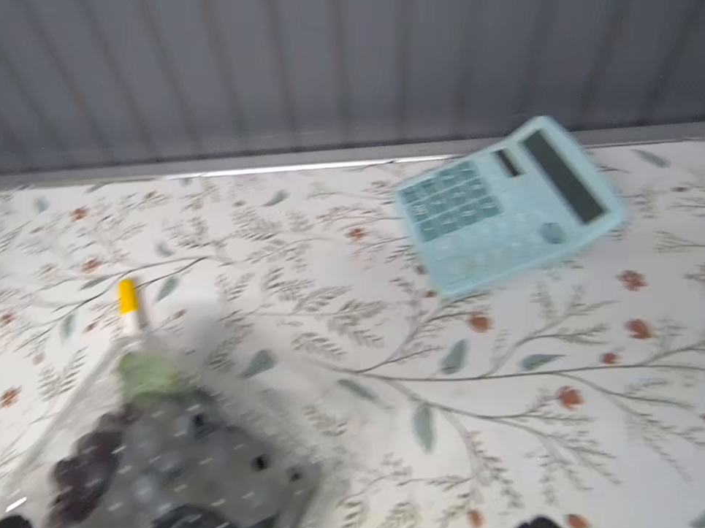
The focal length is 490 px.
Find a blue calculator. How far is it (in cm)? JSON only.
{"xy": [499, 214], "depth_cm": 40.9}
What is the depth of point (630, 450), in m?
0.32
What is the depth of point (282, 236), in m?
0.47
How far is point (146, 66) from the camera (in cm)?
48.5
